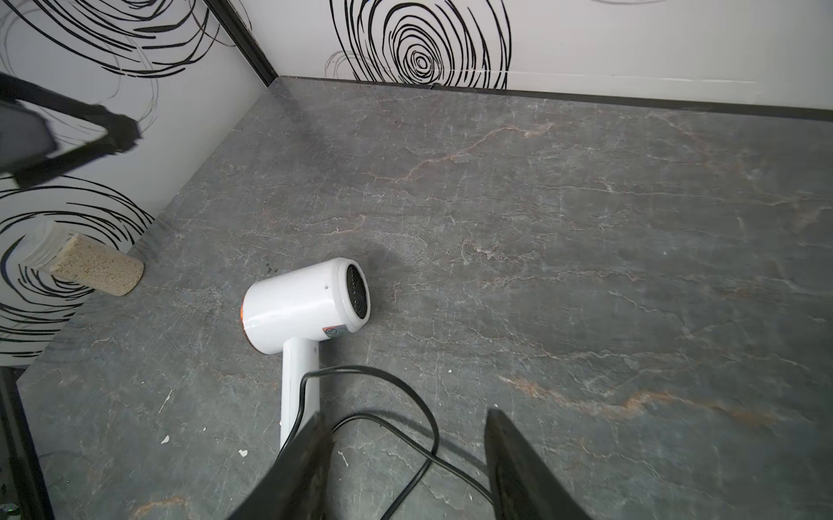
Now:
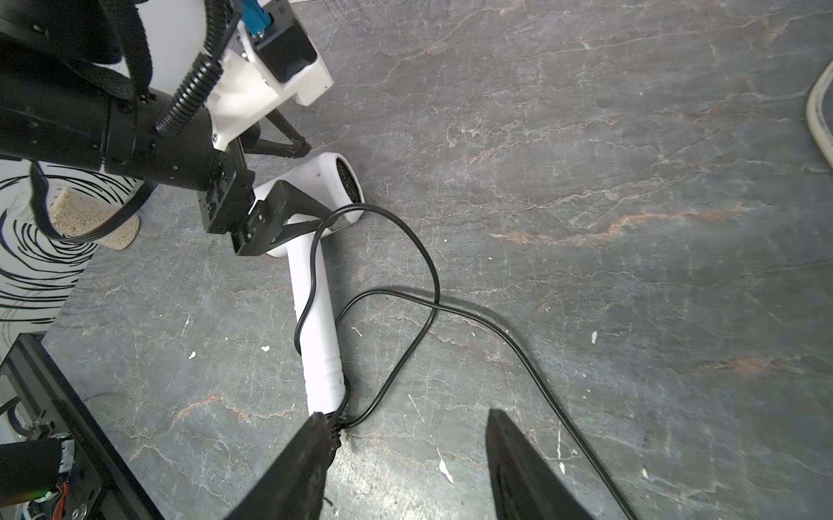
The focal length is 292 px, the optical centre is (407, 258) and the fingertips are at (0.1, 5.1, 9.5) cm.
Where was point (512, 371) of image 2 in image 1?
out of view
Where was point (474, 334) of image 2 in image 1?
[471, 497]
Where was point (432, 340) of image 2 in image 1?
[424, 493]
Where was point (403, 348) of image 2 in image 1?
[391, 495]
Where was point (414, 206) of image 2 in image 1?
[421, 321]
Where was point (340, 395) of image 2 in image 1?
out of view
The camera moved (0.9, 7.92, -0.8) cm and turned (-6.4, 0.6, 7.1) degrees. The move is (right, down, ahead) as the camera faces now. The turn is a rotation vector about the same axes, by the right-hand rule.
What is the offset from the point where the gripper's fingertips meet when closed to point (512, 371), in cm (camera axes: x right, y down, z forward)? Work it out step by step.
Same point in image 1: out of view, so can't triangulate
Estimated depth ≈ 23.5 cm
Right of the camera ≈ 8.5 cm
Down from the camera ≈ 8.5 cm
Offset = (right, down, depth) - fingertips = (8.5, 8.5, 23.5) - (0.1, 5.1, 9.5) = (8.4, 3.4, 14.0) cm
Between the fingers? no
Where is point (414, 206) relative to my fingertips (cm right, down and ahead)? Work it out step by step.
Same point in image 1: (421, 321)
Lens distortion: small, but non-square pixels can throw off triangulation
Estimated depth ≈ 31.6 cm
Right of the camera ≈ 0.7 cm
Down from the camera ≈ -5.3 cm
Offset = (right, down, depth) - fingertips = (0.7, -5.3, 31.6) - (0.1, 5.1, 9.5) = (0.6, -10.4, 22.1) cm
Between the fingers? no
